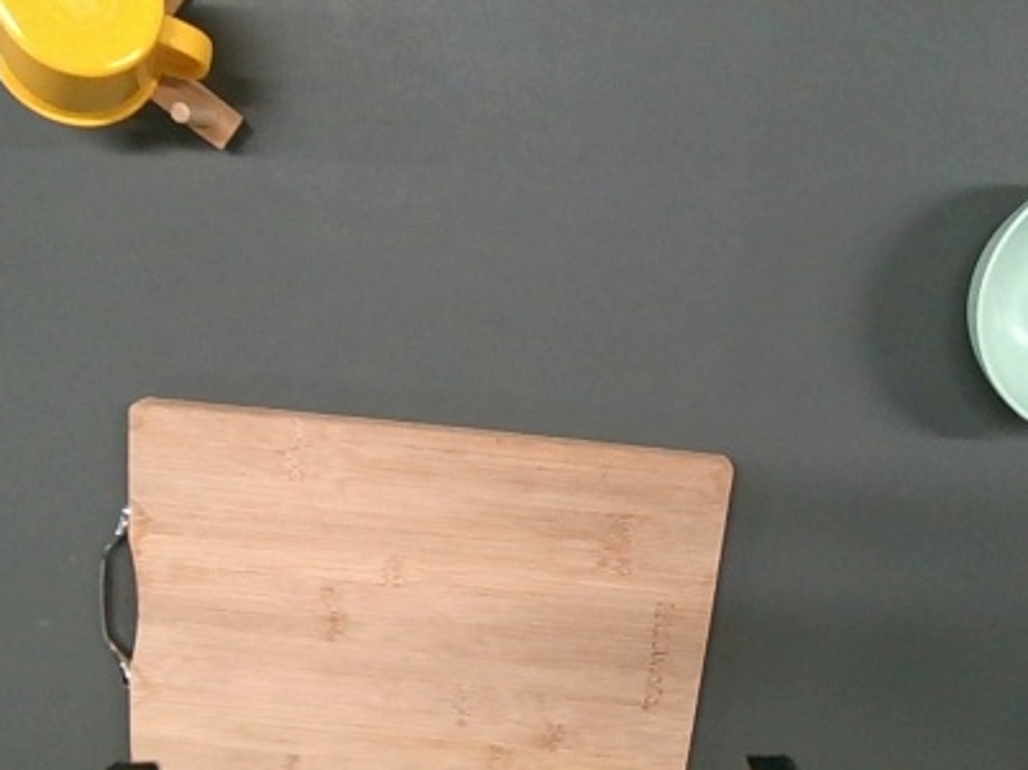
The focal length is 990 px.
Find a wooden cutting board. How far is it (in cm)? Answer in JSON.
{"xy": [400, 617], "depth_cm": 57.0}
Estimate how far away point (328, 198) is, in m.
0.525
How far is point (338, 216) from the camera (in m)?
0.527
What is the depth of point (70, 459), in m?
0.562
